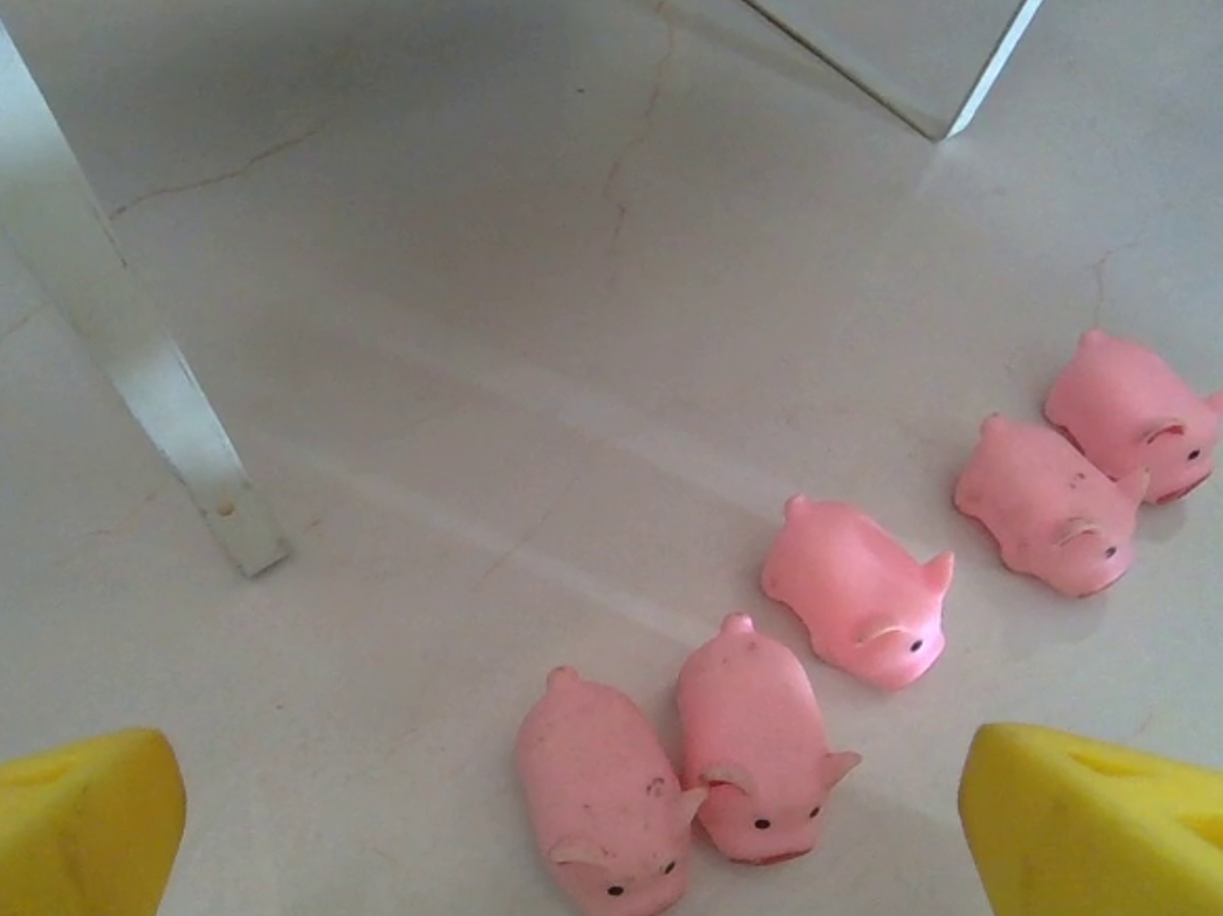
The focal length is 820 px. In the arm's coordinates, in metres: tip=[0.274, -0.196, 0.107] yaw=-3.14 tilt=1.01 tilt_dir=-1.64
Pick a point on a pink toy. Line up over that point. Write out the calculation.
Pink toy: at (869, 601)
Where the gripper would land: (523, 864)
Error right in the image ≈ 0.075 m
Error up in the image ≈ 0.051 m
Image right, in the arm's axes = (cos(yaw), sin(yaw)) = (cos(-3.14), sin(-3.14)) = (-1.000, -0.002)
Image up, in the arm's axes = (-sin(yaw), cos(yaw)) = (0.002, -1.000)
Move = error right × image right + error up × image up = 0.075 × (-1.000, -0.002) + 0.051 × (0.002, -1.000) = (-0.075, -0.051) m
Goal = tip + move = (0.274, -0.196) + (-0.075, -0.051) = (0.199, -0.247) m
Length of the move = √((-0.075)² + (-0.051)²) = 0.091 m
Lined up before the move (within 0.02 m)? 0.091 ≥ 0.02, so no
